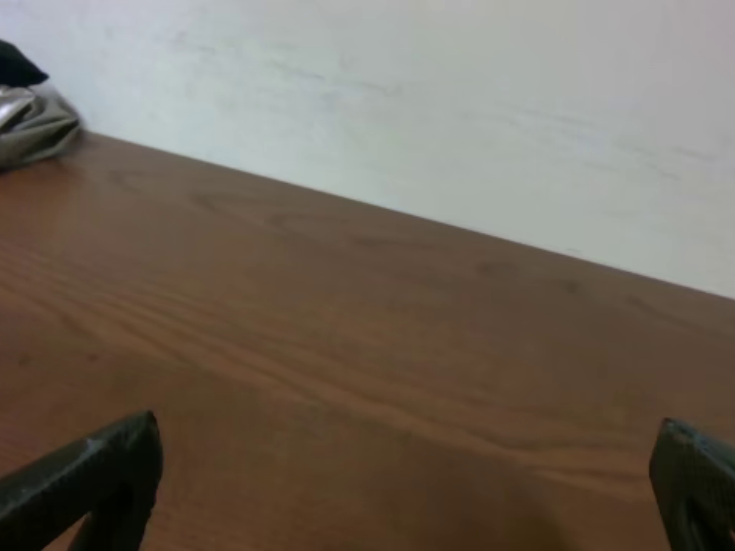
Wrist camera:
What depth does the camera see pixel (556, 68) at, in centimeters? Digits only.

49.2

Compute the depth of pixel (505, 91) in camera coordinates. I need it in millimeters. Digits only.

517

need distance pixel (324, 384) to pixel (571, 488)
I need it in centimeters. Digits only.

17.2

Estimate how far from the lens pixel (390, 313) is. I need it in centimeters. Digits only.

42.9

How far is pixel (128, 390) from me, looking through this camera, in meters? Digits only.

0.322

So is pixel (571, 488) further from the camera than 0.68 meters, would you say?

no

